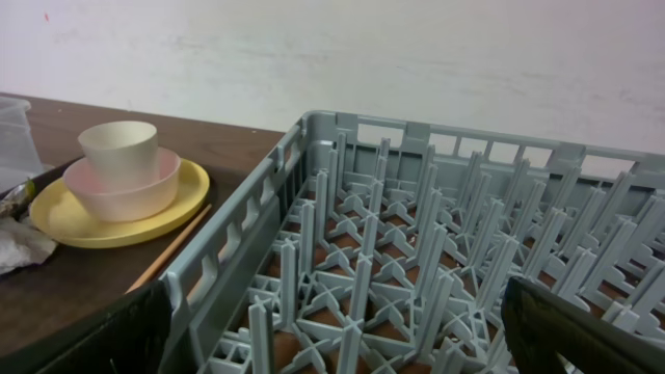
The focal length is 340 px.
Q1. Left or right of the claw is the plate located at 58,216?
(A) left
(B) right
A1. (A)

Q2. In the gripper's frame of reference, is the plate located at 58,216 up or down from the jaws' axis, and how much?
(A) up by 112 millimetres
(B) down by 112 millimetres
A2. (B)

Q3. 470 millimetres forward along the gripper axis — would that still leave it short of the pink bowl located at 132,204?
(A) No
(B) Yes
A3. (A)

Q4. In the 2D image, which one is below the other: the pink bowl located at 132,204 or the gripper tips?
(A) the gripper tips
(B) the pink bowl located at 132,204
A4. (A)

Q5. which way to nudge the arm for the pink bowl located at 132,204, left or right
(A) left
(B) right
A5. (A)

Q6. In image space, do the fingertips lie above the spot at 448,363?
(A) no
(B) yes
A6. (B)

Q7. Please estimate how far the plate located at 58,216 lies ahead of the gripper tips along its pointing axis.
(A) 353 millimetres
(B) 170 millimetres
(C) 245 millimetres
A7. (C)

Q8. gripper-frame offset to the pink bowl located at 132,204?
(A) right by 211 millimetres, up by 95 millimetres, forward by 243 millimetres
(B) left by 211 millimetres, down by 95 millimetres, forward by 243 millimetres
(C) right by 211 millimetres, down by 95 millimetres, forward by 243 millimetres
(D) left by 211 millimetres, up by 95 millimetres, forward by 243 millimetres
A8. (B)

